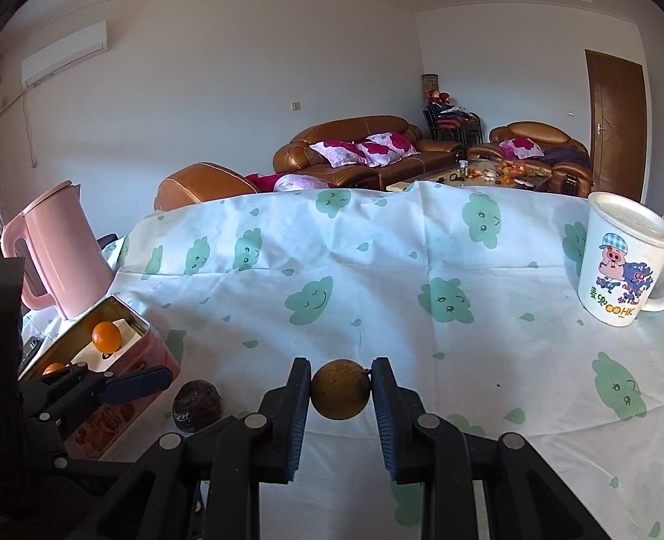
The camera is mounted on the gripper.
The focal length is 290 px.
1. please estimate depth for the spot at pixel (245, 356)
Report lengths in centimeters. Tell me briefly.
In this image, the depth of the spot at pixel (245, 356) is roughly 21 cm.
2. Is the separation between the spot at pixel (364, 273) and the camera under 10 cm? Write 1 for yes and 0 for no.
0
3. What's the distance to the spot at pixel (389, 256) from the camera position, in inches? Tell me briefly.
Relative to the camera, the spot at pixel (389, 256) sits at a depth of 12 in.
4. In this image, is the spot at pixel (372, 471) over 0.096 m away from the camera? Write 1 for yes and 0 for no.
1
